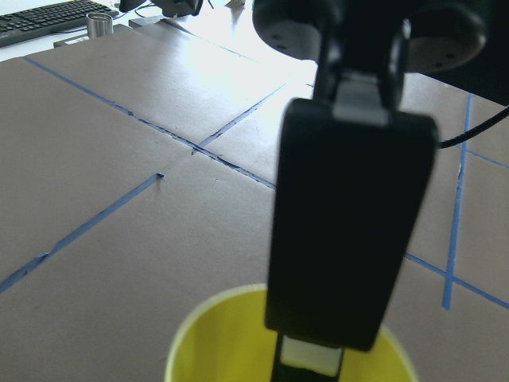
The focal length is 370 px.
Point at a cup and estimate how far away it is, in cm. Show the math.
Location: (99, 23)
Edge pixels: (87, 25), (112, 25)
Apparent size = 112 - 87 = 25 px
True size ≈ 5.5 cm
Depth = focal length × true size / apparent size = 370 × 5.5 / 25 = 81.4 cm
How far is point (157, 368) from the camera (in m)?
0.322
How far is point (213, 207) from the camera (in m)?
0.488
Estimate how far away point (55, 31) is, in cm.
100.6
